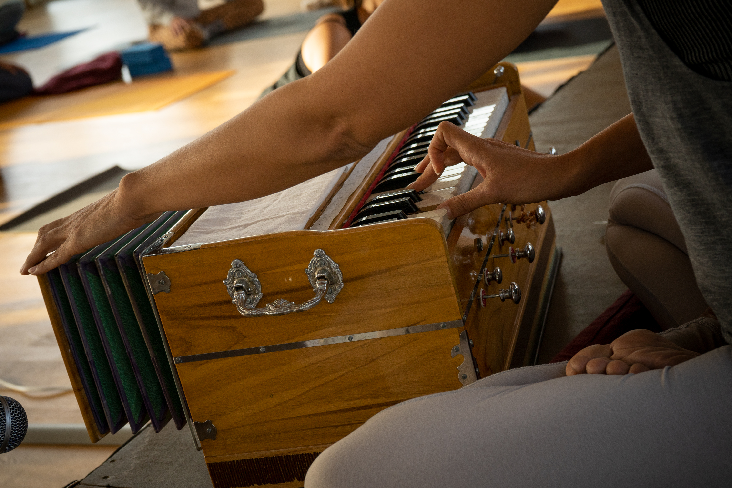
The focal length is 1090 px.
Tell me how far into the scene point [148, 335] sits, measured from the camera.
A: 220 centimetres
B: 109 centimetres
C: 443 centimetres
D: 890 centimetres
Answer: B
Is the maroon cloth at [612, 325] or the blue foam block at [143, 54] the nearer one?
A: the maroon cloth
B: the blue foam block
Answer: A
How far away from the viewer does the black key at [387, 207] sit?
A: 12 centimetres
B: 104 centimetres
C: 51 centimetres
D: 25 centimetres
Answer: B
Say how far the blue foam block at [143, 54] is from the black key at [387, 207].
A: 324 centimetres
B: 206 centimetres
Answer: A
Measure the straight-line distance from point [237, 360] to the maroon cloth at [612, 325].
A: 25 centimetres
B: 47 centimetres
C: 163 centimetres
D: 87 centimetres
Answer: B
